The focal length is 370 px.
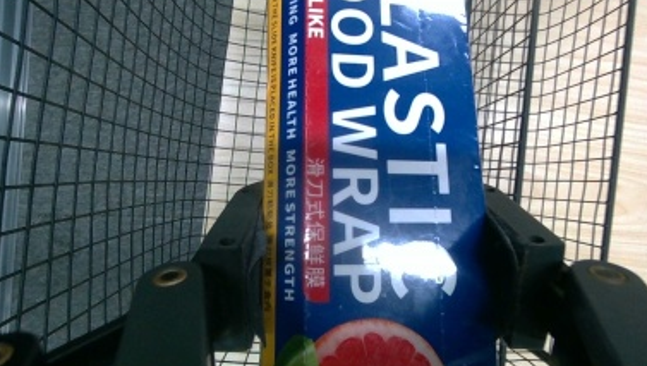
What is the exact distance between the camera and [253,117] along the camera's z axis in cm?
31.7

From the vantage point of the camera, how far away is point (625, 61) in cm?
20.6

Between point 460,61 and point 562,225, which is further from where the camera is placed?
point 562,225

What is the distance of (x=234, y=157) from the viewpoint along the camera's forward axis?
1.040ft

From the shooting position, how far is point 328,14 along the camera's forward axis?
0.085 meters

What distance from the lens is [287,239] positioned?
7.4cm

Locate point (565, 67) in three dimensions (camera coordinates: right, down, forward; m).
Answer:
(0.216, -0.103, 0.327)

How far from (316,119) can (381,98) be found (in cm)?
1.5

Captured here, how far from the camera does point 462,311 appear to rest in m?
0.074

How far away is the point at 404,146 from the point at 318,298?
0.118ft

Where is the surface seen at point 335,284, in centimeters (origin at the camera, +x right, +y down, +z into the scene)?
(0.2, 1.9, 7.2)

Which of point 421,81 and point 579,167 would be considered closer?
point 421,81

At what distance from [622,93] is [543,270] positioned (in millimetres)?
201

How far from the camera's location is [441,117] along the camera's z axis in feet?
0.270

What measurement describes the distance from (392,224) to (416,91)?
1.20 inches

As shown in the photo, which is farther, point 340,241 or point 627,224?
point 627,224

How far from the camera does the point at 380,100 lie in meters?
0.081

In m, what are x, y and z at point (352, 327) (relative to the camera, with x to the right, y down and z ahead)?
(0.006, 0.027, 0.071)

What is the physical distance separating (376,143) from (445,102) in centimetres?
1.9

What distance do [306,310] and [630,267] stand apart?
38.9cm

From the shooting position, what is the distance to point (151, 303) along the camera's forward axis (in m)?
0.059
